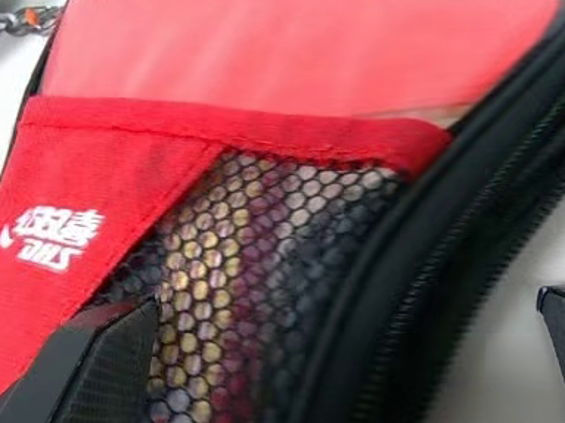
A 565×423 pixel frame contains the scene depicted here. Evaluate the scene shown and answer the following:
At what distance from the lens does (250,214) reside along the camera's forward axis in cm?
11.0

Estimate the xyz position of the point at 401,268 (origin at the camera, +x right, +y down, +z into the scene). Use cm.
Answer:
(2.0, 1.0, 9.5)

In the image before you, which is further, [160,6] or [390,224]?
[160,6]

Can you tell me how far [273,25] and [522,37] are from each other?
0.180 feet

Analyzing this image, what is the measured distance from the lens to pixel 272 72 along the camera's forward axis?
0.424 feet

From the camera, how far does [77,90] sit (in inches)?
6.28

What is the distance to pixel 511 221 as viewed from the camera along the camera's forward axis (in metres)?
0.103

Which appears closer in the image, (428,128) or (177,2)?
(428,128)

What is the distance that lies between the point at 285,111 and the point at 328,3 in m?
0.030

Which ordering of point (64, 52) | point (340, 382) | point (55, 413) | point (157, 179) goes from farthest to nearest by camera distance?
point (64, 52), point (157, 179), point (340, 382), point (55, 413)

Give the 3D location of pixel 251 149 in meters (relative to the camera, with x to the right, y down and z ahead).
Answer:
(-0.006, -0.012, 0.118)

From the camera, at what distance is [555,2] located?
0.365 ft

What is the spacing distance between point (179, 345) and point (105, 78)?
8.5 cm

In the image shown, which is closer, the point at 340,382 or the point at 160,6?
the point at 340,382

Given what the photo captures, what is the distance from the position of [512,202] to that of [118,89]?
10.0 cm

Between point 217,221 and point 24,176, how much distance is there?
0.215 feet

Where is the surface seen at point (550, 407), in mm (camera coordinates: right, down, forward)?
(45, 33, 94)

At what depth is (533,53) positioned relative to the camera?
0.350 feet

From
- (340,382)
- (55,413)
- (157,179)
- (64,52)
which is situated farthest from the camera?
(64,52)

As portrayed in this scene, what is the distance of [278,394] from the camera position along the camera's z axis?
3.53 inches

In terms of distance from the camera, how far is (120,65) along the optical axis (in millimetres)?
156

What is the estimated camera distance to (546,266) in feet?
0.340

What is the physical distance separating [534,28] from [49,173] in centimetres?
11.2
